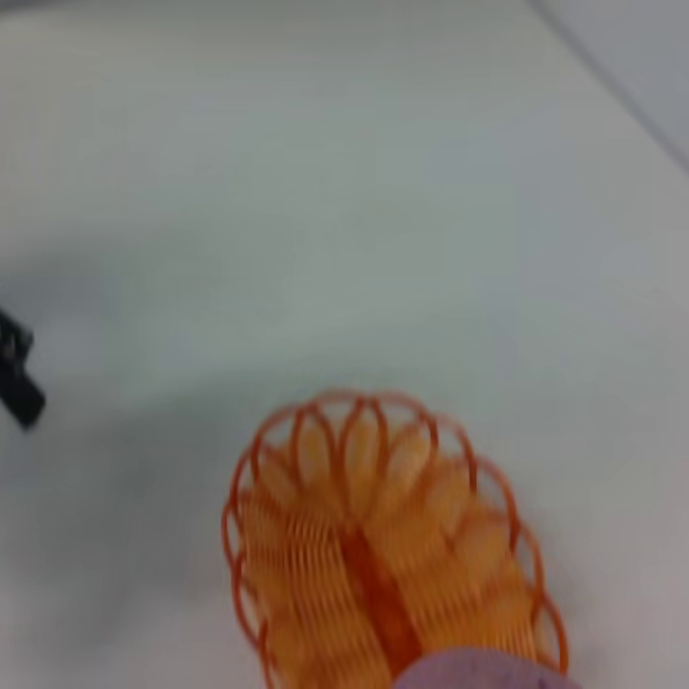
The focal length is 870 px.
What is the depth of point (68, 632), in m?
0.388
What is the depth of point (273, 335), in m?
0.477
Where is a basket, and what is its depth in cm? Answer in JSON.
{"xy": [378, 556], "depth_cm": 38.9}
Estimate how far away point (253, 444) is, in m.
0.424
